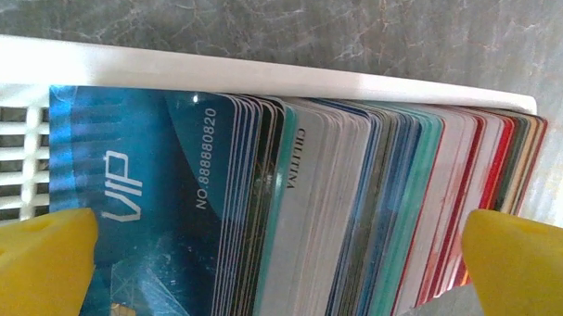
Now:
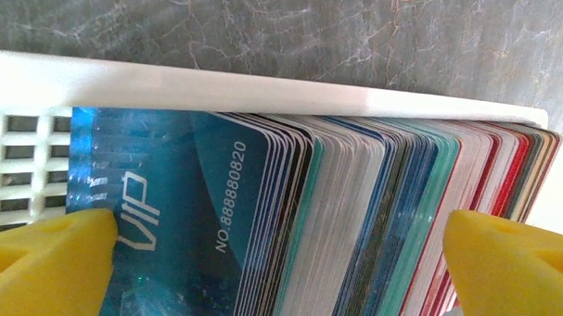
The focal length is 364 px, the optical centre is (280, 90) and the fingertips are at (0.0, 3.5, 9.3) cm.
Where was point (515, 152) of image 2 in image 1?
[501, 133]
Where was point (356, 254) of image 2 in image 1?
[351, 223]
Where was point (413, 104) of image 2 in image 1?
[398, 88]
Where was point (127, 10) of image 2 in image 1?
[141, 15]
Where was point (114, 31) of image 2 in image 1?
[130, 33]
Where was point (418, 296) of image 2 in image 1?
[417, 269]
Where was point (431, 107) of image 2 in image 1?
[416, 92]
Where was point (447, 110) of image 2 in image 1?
[432, 95]
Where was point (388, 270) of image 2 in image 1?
[383, 241]
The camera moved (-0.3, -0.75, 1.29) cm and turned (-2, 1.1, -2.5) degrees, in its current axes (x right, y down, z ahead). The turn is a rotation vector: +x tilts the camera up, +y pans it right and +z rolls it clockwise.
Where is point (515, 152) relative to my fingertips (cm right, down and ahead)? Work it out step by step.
Same point in image 1: (501, 133)
Lens distortion: small
Without the rotation = (501, 133) rotated by (2, -1.1, 2.5) degrees = (489, 129)
Shift in x = 489 − 515 = -26 px
Pixels from centre = 489 − 280 = 209 px
Depth = (focal length × move right − pixels from centre × move ahead) ÷ shift = (364 × (-0.3) − 209 × 1.29) ÷ (-26) = (-109.2 − 269.61) ÷ (-26) = -378.81 ÷ (-26) = 14.6 cm
Right of the camera ≈ 9.6 cm
Down from the camera ≈ 2.5 cm
Offset = (right, down, depth) − fingertips = (9.6, 2.5, 14.6) − (0.0, 3.5, 9.3) = (9.6, -1.0, 5.3) cm
Is that point where the fingertips would close? no
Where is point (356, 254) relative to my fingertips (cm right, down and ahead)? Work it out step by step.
Same point in image 1: (351, 223)
Lens distortion: small
Without the rotation = (351, 223) rotated by (2, -1.1, 2.5) degrees = (337, 211)
Shift in y = 211 − 254 = -43 px
Pixels from centre = 211 − 90 = 121 px
Depth = (focal length × move down − pixels from centre × move ahead) ÷ shift = (364 × (-0.75) − 121 × 1.29) ÷ (-43) = (-273 − 156.09) ÷ (-43) = -429.09 ÷ (-43) = 10.0 cm
Right of the camera = (x − centre x) × depth ÷ focal length = (356 − 280) × 10.0 ÷ 364 = 2.1 cm
Down from the camera = (y − centre y) × depth ÷ focal length = (254 − 90) × 10.0 ÷ 364 = 4.5 cm
Offset = (right, down, depth) − fingertips = (2.1, 4.5, 10.0) − (0.0, 3.5, 9.3) = (2.1, 1.0, 0.7) cm
Is that point where the fingertips would close? maybe
